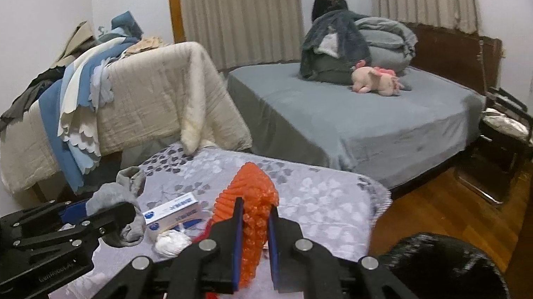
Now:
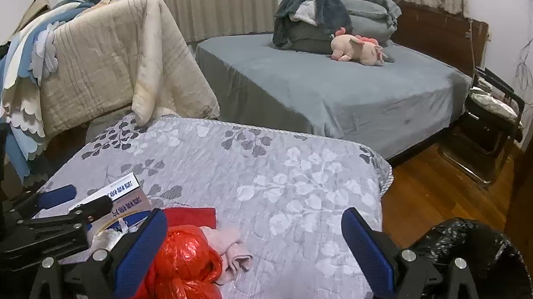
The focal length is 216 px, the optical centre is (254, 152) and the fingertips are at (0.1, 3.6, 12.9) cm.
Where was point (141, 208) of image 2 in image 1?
[195, 216]
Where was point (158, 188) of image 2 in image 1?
[206, 204]
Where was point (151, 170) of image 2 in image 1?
[200, 190]
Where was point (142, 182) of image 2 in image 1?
[197, 199]
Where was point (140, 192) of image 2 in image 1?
[197, 205]
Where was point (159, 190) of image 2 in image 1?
[207, 205]
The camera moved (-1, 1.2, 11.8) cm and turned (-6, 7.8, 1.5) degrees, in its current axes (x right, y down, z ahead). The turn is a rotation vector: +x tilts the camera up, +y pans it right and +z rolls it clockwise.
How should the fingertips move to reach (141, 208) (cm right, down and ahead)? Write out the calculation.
Same point in image 1: (195, 216)
Lens distortion: too large to triangulate
Estimated depth ≈ 22.6 cm
Right of the camera ≈ -13.5 cm
Down from the camera ≈ 6.7 cm
Offset = (right, down, depth) - fingertips = (-13.5, 6.7, 22.6) - (0.1, 3.6, 12.9) = (-13.6, 3.1, 9.7) cm
Between the fingers? no
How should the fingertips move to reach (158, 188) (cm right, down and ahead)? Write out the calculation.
Same point in image 1: (206, 204)
Lens distortion: too large to triangulate
Estimated depth ≈ 28.4 cm
Right of the camera ≈ -13.7 cm
Down from the camera ≈ 5.2 cm
Offset = (right, down, depth) - fingertips = (-13.7, 5.2, 28.4) - (0.1, 3.6, 12.9) = (-13.8, 1.6, 15.5) cm
Between the fingers? no
